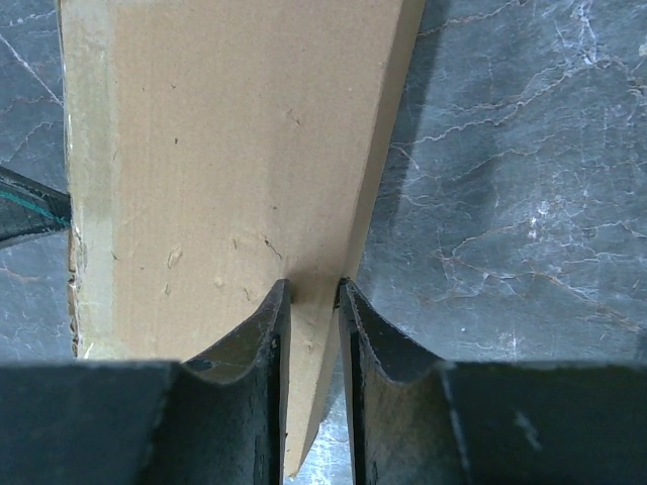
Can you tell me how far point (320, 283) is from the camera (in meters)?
0.14

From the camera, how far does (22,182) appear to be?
17.3cm

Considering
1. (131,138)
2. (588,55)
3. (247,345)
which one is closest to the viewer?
(247,345)

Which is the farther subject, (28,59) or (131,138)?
(28,59)

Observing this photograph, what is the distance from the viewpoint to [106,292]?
0.601 ft

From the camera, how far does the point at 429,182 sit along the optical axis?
0.490 ft

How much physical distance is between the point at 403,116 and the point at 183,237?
3.84 inches

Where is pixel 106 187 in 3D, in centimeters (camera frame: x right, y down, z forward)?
(-9.1, -2.3, 16.5)

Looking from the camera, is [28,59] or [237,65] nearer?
[237,65]

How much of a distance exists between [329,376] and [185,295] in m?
0.07

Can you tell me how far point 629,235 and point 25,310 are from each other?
342mm

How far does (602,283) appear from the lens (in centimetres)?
13.8

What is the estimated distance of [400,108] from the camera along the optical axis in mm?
145

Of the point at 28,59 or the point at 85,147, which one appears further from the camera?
the point at 28,59

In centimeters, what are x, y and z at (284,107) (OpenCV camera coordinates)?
(-1.2, -4.4, 12.8)

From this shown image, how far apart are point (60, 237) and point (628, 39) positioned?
0.28m

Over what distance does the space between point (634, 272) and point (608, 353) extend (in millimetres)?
32

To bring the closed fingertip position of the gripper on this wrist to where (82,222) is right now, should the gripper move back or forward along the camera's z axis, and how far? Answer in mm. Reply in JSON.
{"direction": "forward", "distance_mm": 26}

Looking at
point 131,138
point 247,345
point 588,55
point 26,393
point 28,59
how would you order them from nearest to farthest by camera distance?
1. point 26,393
2. point 247,345
3. point 588,55
4. point 131,138
5. point 28,59

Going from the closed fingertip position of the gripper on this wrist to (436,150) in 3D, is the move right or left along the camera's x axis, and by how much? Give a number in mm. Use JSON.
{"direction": "right", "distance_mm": 44}

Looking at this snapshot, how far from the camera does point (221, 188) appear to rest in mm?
146

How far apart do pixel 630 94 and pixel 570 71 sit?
0.02 m

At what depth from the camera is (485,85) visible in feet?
0.44

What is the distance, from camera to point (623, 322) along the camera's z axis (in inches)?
5.46

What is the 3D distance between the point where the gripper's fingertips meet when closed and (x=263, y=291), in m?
0.02

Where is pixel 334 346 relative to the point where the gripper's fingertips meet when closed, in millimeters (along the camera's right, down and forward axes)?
(7, 24, 11)

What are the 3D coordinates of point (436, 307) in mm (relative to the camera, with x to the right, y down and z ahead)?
(47, 27, 162)
